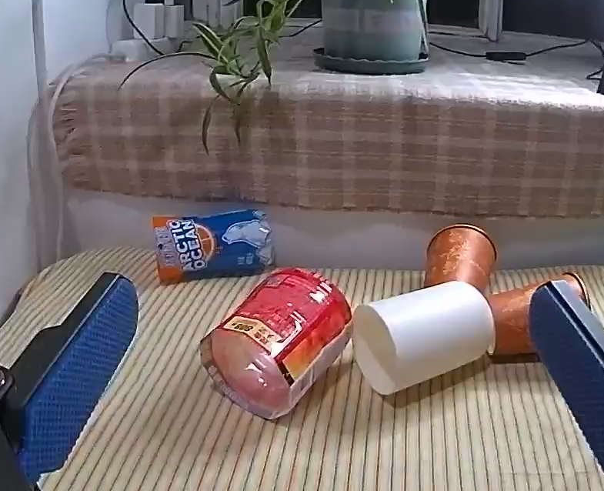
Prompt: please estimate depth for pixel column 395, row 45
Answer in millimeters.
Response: 514

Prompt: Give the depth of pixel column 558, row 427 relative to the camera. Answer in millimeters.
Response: 308

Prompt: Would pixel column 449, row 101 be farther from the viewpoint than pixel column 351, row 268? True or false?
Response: False.

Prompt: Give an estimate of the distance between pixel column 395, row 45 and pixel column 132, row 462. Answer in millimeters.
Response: 503

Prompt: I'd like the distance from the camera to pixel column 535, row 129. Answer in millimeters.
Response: 437

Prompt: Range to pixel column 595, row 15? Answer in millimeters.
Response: 998

